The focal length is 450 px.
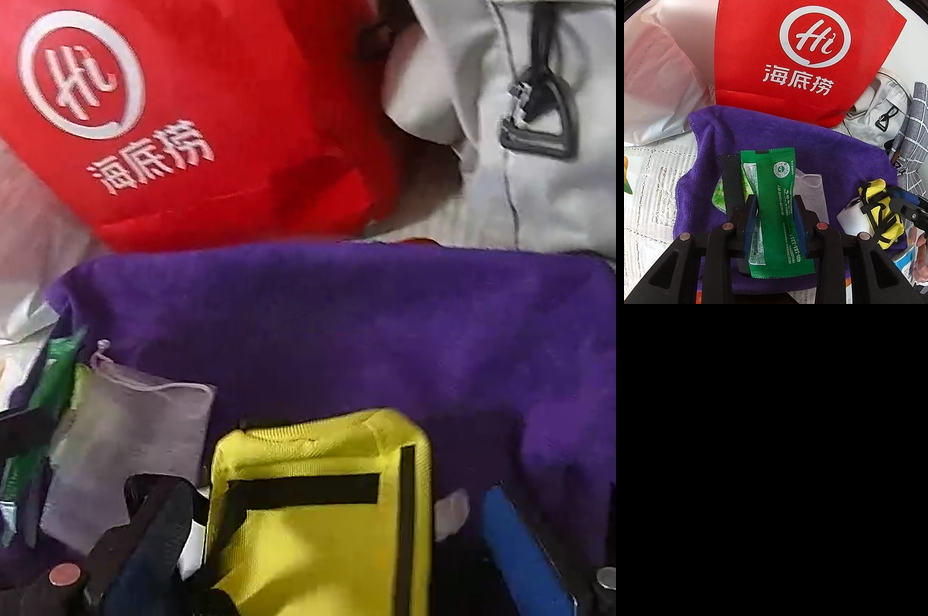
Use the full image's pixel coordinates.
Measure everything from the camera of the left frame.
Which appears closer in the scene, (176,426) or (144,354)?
(176,426)

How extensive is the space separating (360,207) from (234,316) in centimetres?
9.0

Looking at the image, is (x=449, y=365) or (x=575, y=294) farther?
(x=449, y=365)

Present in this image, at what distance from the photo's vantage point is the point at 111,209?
29.0 cm

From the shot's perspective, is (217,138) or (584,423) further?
(217,138)

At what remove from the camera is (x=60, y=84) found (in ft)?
0.65

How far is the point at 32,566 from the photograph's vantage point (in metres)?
0.18

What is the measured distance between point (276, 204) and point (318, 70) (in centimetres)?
7.9

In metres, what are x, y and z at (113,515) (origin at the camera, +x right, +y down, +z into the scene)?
(-0.100, 0.101, 0.195)

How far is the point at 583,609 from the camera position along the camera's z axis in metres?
0.05

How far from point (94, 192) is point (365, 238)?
0.18 meters

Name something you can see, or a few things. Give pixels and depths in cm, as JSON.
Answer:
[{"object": "grey bag", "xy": [534, 111], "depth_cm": 14.8}, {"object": "yellow pouch", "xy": [322, 570], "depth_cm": 10.1}]

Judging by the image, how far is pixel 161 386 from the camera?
22.5cm

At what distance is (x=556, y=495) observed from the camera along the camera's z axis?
0.372 ft

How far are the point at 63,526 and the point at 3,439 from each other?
0.06 meters

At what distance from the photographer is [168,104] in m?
0.20

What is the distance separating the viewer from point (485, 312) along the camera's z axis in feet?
0.54

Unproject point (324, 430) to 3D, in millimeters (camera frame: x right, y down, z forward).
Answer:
(5, 36, 128)
